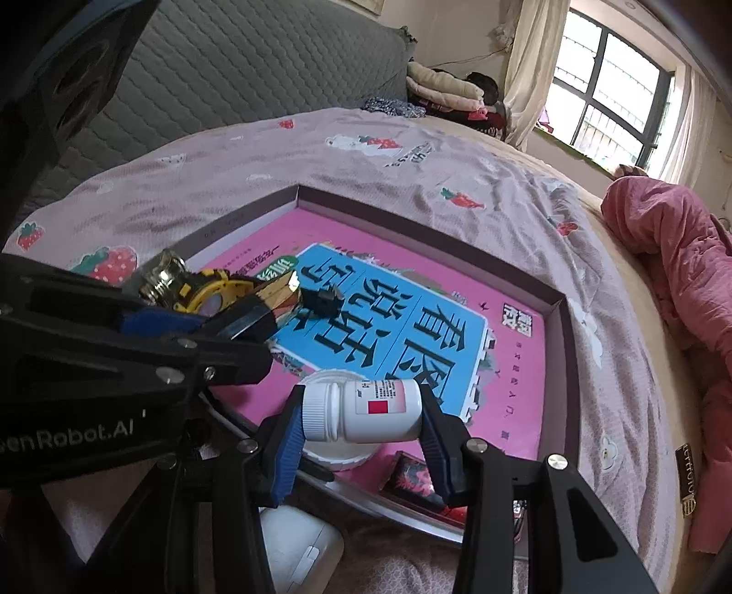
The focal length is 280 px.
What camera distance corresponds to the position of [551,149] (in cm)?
183.9

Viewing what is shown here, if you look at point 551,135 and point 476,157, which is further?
point 551,135

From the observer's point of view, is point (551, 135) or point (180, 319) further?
point (551, 135)

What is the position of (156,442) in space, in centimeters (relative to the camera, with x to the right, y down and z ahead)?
(-4.8, 2.9, 4.7)

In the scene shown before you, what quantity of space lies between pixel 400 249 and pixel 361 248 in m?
0.040

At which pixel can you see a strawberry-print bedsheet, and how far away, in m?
(366, 174), 0.395 m

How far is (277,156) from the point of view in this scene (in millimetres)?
407

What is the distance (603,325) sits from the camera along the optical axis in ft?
0.859

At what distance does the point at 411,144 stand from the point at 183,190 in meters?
0.518

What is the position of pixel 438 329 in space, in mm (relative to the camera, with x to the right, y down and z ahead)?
(54, 7, 200)

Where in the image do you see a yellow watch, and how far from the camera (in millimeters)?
(215, 293), 152 millimeters

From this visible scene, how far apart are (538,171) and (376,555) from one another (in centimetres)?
133.1

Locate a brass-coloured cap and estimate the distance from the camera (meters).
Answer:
(163, 274), 0.147 meters

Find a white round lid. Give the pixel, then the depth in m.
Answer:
(336, 457), 0.112 m

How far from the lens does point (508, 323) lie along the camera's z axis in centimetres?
21.8

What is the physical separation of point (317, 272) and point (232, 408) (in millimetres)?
129

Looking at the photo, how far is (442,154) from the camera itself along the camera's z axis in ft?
1.801

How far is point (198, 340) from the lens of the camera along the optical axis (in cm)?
8.4

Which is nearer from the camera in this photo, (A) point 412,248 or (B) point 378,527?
(B) point 378,527

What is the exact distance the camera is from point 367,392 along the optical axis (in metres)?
0.106

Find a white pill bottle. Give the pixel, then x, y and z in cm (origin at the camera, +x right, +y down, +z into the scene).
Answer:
[366, 410], at (0.1, 3.4, 10.2)

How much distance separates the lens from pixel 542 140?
1.829 m

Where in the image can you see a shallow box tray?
(561, 304)
